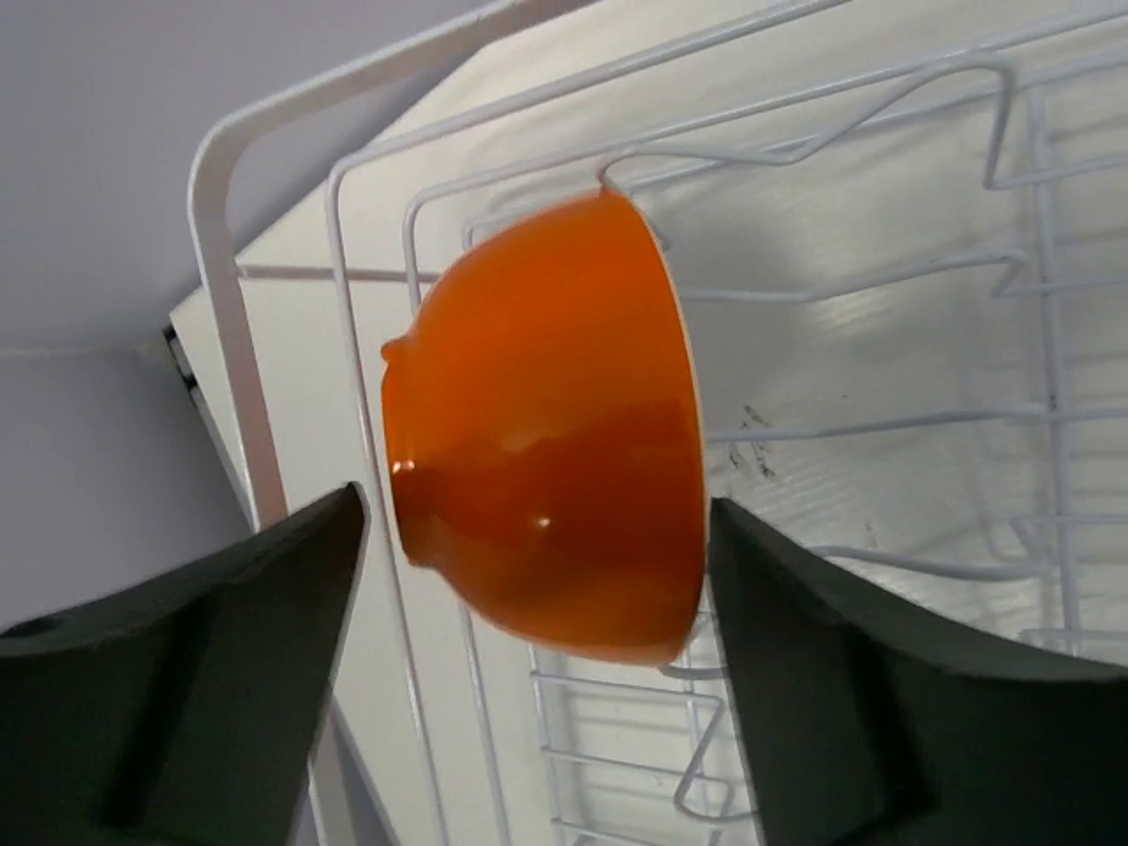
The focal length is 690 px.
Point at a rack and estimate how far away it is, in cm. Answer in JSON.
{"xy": [980, 78], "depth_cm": 18.9}
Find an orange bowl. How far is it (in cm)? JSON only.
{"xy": [541, 418], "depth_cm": 12.4}
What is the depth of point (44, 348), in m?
0.34
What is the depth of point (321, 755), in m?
0.19
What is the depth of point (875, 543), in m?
0.22
